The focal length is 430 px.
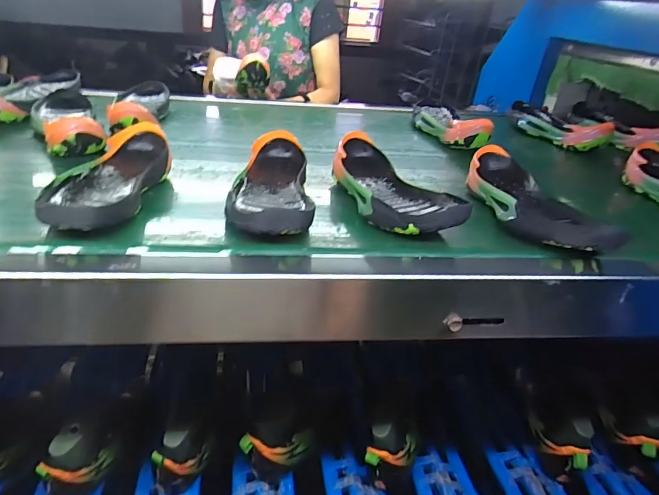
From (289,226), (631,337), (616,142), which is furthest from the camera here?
(616,142)

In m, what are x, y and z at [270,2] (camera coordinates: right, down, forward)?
(-0.182, -0.750, 1.322)

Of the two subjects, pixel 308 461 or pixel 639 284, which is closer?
pixel 639 284

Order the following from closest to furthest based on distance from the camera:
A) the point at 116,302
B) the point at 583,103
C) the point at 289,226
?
the point at 289,226 < the point at 116,302 < the point at 583,103

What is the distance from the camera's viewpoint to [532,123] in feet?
3.291

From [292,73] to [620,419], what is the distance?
1226mm

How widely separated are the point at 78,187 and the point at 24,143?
0.382 m

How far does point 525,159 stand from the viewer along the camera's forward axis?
3.299 ft

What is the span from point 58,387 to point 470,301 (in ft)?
2.921

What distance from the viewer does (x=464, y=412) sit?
0.802 m

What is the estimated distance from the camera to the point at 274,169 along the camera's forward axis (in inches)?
23.09

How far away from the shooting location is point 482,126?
802mm

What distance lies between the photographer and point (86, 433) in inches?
23.26

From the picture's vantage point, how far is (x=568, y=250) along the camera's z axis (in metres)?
0.496

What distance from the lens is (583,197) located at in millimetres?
882

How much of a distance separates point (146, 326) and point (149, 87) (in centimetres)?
49.8

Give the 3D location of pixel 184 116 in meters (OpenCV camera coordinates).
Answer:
(-0.296, -0.267, 0.866)

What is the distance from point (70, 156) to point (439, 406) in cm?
72.4

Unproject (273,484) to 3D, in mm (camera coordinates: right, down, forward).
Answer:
(-87, 367, 669)

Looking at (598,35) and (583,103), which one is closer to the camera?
(598,35)

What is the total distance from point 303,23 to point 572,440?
4.145 feet

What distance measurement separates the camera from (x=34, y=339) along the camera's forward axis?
2.738 feet

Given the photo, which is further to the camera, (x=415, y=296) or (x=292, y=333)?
(x=292, y=333)
